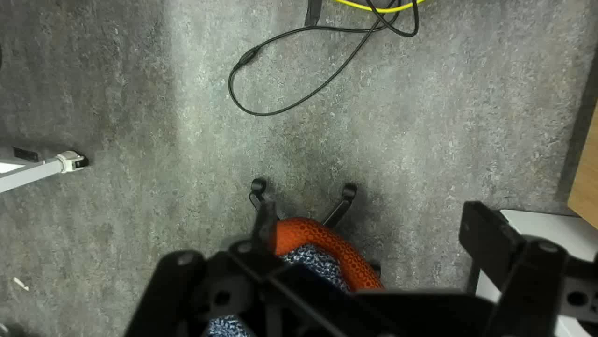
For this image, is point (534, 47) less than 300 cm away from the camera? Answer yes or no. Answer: Yes.
